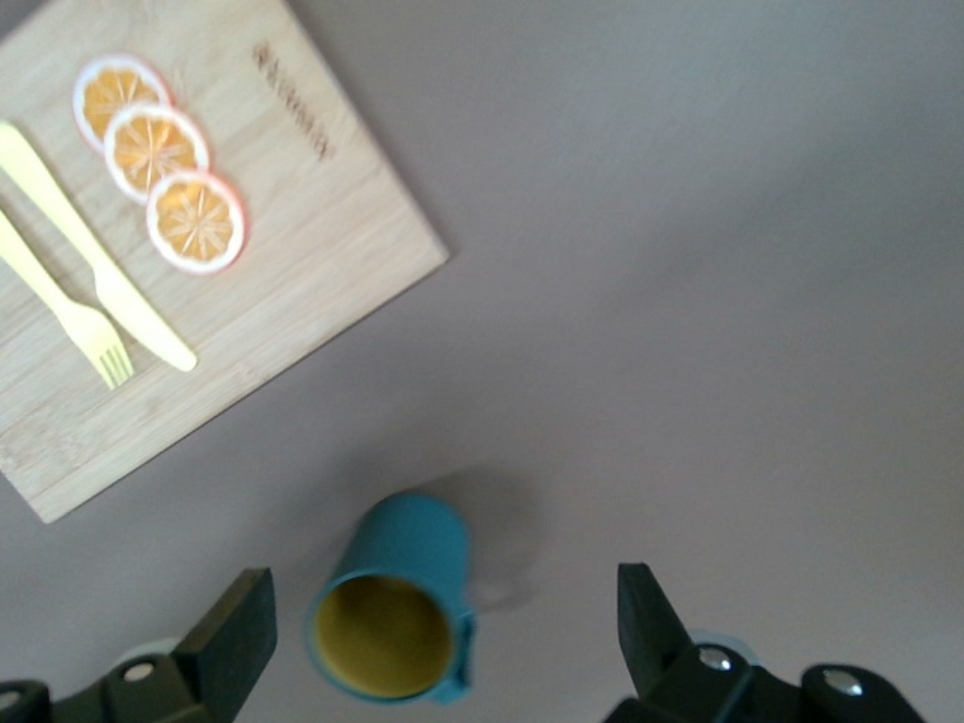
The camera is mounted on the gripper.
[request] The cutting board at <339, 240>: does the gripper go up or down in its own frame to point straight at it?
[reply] up
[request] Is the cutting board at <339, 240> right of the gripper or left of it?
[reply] left
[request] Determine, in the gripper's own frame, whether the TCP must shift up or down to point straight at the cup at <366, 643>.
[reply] down
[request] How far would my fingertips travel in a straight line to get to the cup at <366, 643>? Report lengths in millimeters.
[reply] 210 mm
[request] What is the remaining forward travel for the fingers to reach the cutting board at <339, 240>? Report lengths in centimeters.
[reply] 18.3 cm
